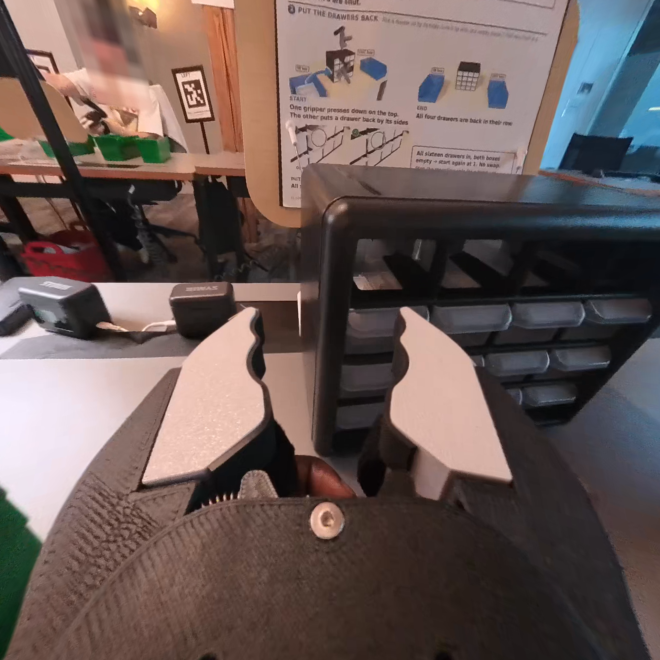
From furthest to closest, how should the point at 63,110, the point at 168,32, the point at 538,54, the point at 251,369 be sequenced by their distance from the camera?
1. the point at 168,32
2. the point at 63,110
3. the point at 538,54
4. the point at 251,369

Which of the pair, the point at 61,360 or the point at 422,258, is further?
the point at 61,360

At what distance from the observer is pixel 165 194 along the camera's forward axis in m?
1.40

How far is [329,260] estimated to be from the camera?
138 millimetres

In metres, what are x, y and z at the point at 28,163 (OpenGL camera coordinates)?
(-1.322, 0.729, -1.212)

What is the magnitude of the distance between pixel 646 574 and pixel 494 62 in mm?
459

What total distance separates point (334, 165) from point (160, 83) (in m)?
5.85

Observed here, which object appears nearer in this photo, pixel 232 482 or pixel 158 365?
pixel 232 482

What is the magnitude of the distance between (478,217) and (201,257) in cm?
242.0

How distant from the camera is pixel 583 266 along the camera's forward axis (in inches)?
7.46

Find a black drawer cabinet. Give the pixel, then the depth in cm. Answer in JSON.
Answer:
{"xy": [499, 218], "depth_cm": 13.8}

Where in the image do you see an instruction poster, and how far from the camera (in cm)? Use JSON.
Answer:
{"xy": [410, 89], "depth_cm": 28.3}

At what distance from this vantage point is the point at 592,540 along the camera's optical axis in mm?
50

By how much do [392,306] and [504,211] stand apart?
7.4 cm

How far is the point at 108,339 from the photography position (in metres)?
0.36

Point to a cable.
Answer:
(163, 323)

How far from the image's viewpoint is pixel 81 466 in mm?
231

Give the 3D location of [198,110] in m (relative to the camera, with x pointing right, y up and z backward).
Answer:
(-0.988, 1.650, -2.085)

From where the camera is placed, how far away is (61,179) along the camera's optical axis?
135.5 centimetres

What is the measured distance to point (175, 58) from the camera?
4.21 metres
